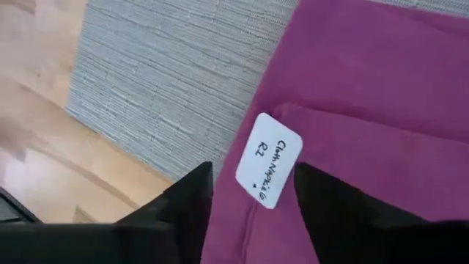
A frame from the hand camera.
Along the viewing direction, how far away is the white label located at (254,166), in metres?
0.155
